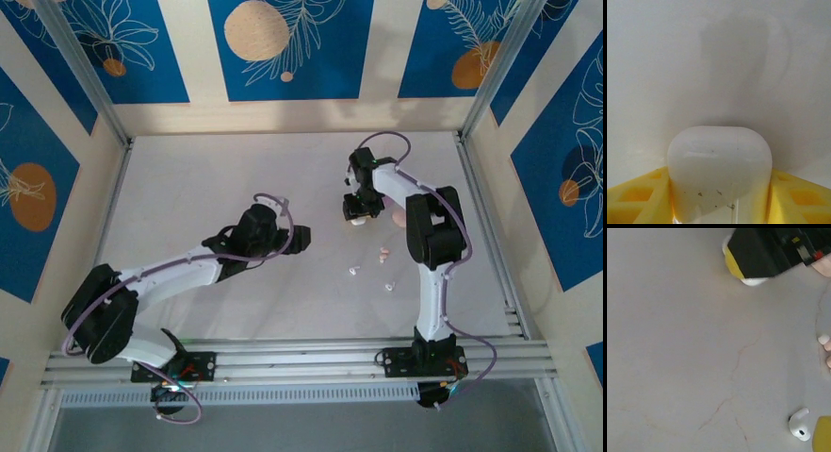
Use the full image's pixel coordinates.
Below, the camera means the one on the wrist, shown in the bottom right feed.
proximity winner the surface at 793,297 vs the surface at 731,328: The surface at 731,328
the white earbud seen at 799,424 distance from lens: 28.4 centimetres
the surface at 799,451 depth: 27.9 centimetres
camera-to-surface at 729,291 distance: 29.8 centimetres
the surface at 651,295 z distance from camera: 25.1 centimetres
